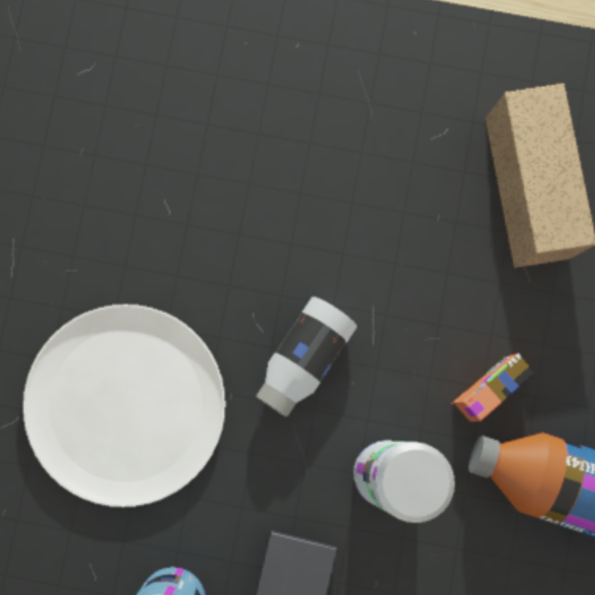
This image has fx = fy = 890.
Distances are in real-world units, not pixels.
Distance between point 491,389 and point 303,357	150 mm
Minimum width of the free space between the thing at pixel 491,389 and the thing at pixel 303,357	101 mm
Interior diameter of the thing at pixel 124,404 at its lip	161 mm
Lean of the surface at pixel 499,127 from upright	0°
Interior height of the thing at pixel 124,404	10 mm
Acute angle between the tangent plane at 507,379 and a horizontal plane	1°
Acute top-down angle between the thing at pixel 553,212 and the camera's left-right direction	80°
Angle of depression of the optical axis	81°
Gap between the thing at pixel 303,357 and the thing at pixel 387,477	63 mm
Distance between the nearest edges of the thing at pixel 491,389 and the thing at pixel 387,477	54 mm
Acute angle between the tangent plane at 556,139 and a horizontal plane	0°
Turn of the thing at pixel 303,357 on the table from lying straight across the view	57°
